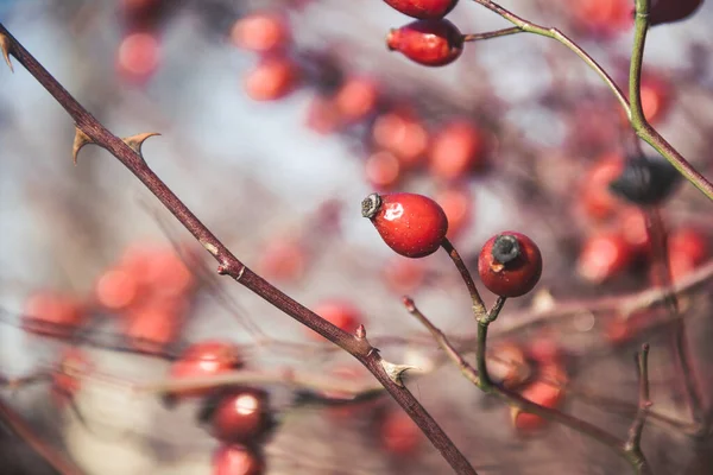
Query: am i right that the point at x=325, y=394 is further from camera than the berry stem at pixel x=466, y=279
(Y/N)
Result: Y.
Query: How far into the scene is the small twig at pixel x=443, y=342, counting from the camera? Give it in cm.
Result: 20.9
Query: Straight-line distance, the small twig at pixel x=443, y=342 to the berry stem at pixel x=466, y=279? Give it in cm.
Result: 2.3
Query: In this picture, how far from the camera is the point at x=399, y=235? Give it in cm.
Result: 19.8
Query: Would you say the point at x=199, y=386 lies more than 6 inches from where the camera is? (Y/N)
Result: Y.
